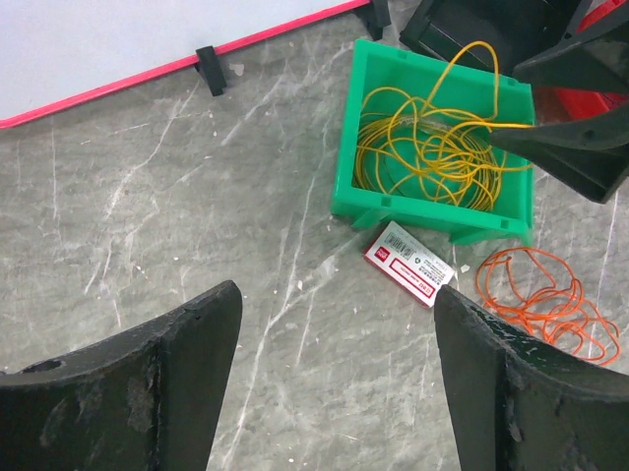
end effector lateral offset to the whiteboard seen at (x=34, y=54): 213 mm to the left
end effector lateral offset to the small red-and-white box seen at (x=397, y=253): 40 mm to the right
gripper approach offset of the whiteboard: 194 mm
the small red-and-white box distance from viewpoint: 345 mm
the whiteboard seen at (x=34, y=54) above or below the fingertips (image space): above
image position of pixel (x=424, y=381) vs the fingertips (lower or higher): lower
